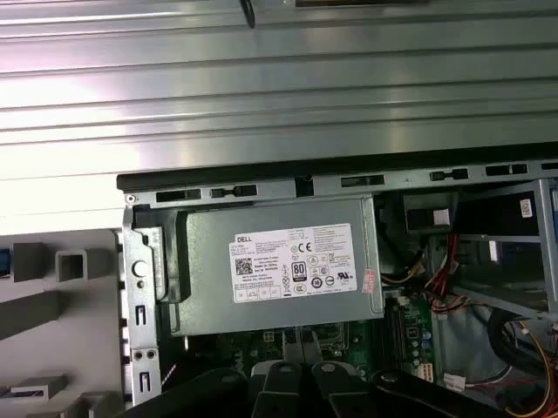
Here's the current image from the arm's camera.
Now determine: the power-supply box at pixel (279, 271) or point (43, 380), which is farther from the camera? Of the power-supply box at pixel (279, 271) and point (43, 380), the one with the larger depth is point (43, 380).
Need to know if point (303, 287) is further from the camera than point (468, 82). nope
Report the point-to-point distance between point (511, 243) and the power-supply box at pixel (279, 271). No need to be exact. Going straight from point (511, 243) to the power-supply box at pixel (279, 271) covers 289 millimeters.
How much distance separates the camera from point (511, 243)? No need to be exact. From the viewpoint of this photo, point (511, 243) is 364 millimeters away.
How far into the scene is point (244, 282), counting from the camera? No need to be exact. Point (244, 282) is at a depth of 214 millimeters.
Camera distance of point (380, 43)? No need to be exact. The range from the camera to point (380, 43) is 391 millimeters.
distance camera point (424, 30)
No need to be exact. Measured from the camera, point (424, 30) is 393 millimeters away.
